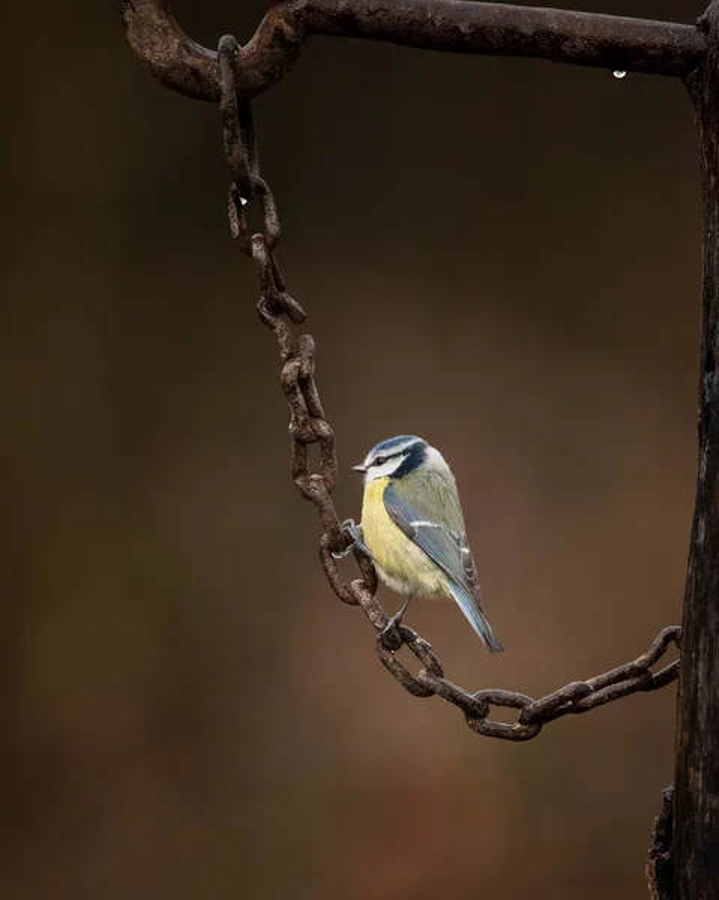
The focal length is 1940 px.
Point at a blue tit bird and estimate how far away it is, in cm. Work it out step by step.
Pixel: (419, 528)
Edges: (382, 441), (491, 651)
Size in pixels = sqrt((491 - 382)**2 + (651 - 441)**2) = 237 px
Real size ~ 10.6 cm
Depth = focal length * real size / size in pixels = 1940 * 10.6 / 237 = 86.8 cm
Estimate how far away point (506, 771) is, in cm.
113.3
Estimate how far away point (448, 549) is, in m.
0.86
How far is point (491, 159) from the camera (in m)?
1.14
